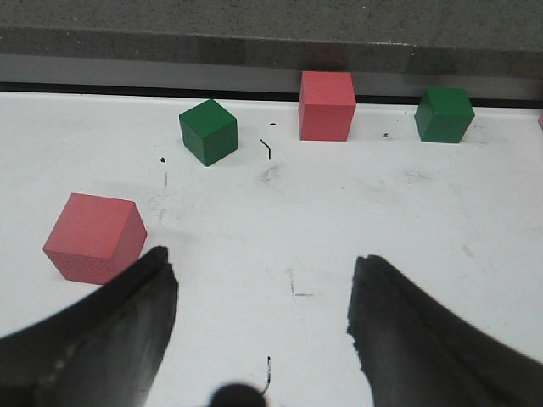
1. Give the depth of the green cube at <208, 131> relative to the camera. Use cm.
45.2
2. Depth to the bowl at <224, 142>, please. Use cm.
Not in view
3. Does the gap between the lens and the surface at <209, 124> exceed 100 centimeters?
No
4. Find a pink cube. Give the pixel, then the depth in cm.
<92, 236>, 35.4 centimeters
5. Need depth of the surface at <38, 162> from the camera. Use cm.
47.5
